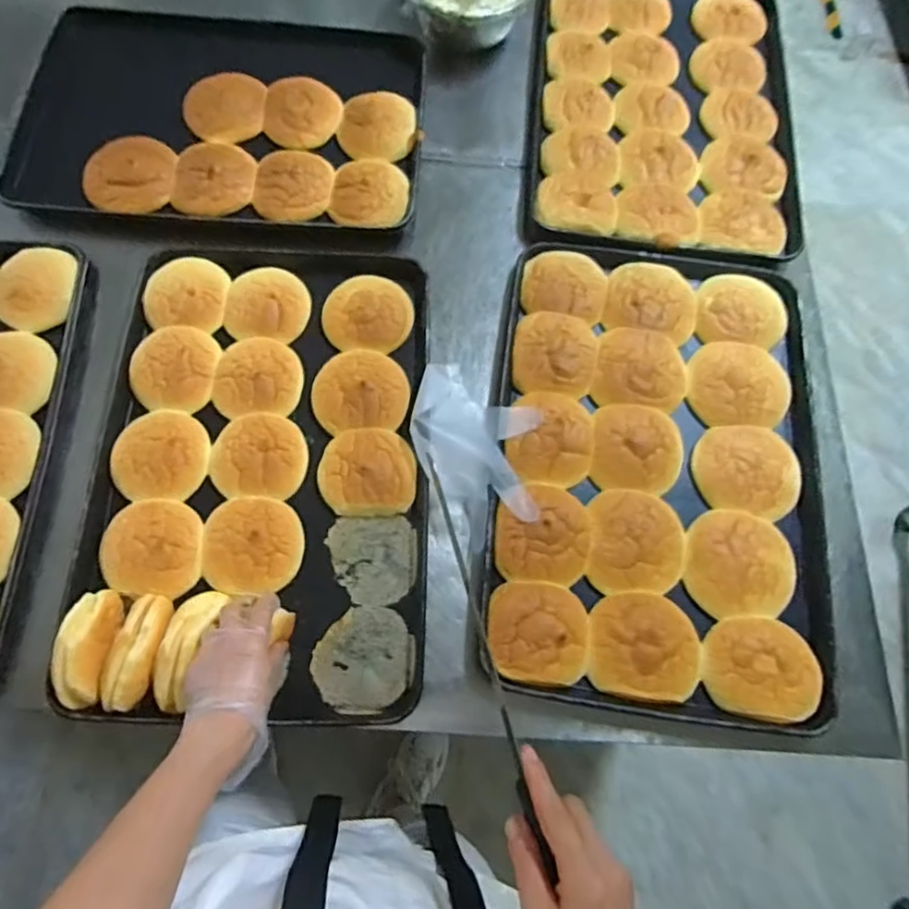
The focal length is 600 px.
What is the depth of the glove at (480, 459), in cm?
74.9
